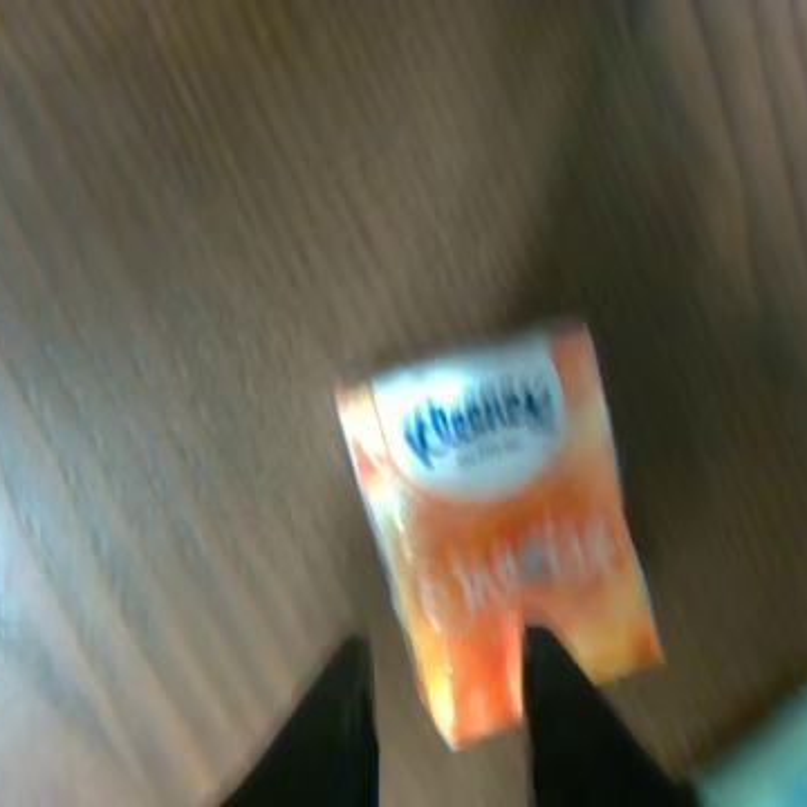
How big is the gap between the gripper tips and the orange Kleenex tissue pack located at (476,427)? Tell me briefly.
Straight-line range from the fingertips to the orange Kleenex tissue pack located at (476,427): 5.2 cm.

